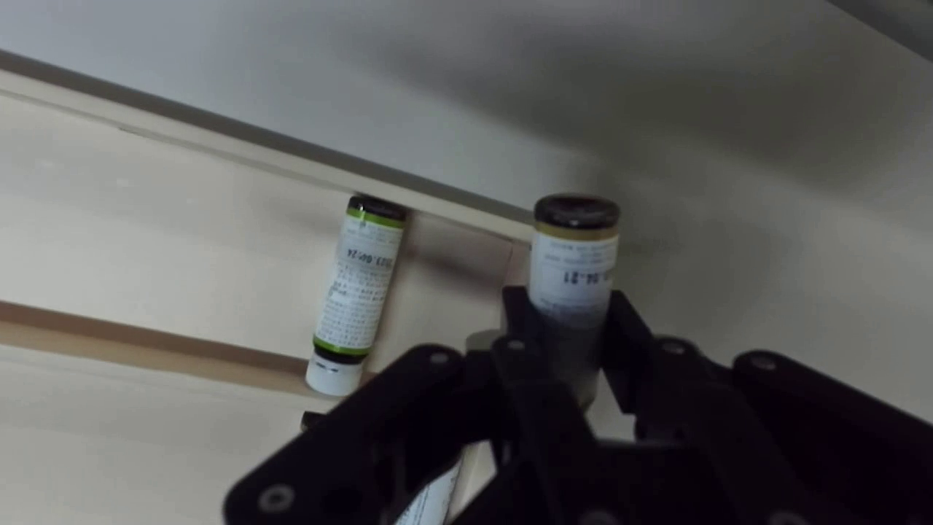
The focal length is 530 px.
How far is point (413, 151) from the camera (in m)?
0.23
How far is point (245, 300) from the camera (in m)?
0.22
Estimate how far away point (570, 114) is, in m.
0.24
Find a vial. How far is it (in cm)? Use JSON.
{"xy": [374, 221], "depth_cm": 20.3}
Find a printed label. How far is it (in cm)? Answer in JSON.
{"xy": [571, 263], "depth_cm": 14.9}
